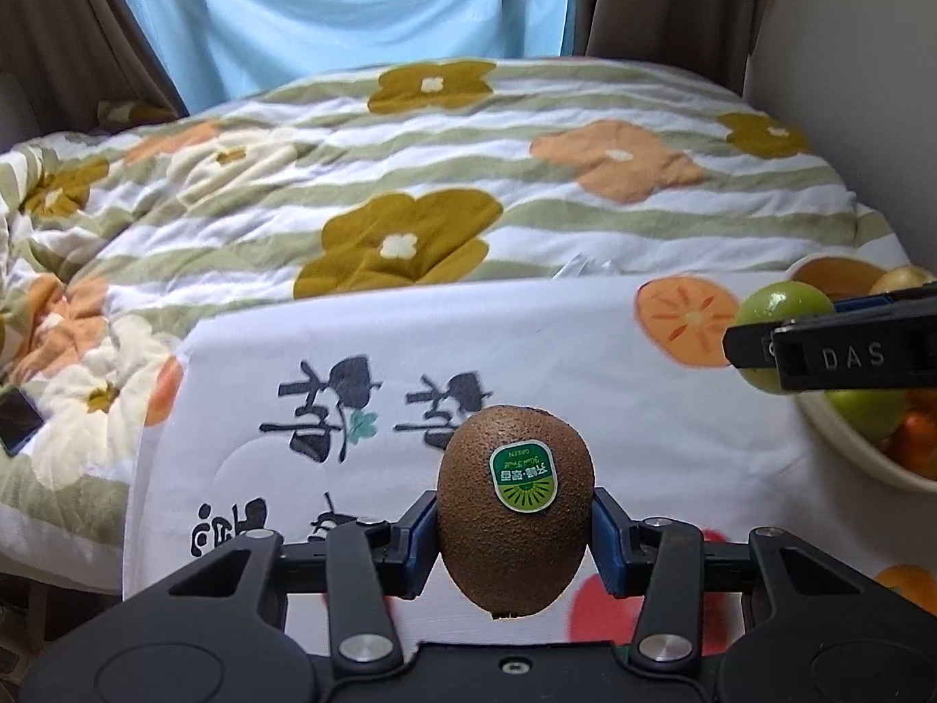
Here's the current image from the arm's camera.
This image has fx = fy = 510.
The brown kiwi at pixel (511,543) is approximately four centimetres in width.
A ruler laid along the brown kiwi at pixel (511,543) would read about six centimetres.
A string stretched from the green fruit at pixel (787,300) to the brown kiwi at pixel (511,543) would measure sixteen centimetres.
